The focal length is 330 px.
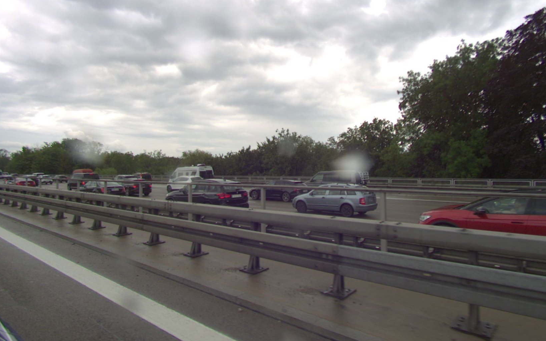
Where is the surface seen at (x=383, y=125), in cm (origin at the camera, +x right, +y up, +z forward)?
(2526, 988, 7629)

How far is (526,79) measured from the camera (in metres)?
29.8

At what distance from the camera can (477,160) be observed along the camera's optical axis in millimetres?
31489

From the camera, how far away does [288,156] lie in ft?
158

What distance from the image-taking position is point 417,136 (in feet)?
123

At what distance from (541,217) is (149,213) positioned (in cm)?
1158

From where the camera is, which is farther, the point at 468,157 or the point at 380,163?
the point at 380,163

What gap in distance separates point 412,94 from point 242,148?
3099 centimetres

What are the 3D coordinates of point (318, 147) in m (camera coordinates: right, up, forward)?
(7.82, 3.85, 57.78)

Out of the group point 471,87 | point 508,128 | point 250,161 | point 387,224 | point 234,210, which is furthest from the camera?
point 250,161

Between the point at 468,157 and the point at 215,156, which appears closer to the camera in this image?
the point at 468,157

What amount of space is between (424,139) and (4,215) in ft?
110

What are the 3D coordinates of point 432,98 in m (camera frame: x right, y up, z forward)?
(19.37, 8.48, 40.44)

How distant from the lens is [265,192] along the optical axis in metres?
6.48

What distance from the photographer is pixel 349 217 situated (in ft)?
47.6

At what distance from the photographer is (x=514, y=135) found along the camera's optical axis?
98.8 feet

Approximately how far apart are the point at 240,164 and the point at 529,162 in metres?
40.8

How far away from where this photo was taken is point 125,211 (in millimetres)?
13632

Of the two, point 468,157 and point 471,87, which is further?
point 471,87

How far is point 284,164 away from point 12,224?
4088cm

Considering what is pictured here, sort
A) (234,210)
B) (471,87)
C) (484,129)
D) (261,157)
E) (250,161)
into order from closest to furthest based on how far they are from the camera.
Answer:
(234,210) < (471,87) < (484,129) < (250,161) < (261,157)

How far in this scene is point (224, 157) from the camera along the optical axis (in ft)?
219

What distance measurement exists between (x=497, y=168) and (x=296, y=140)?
26839 mm
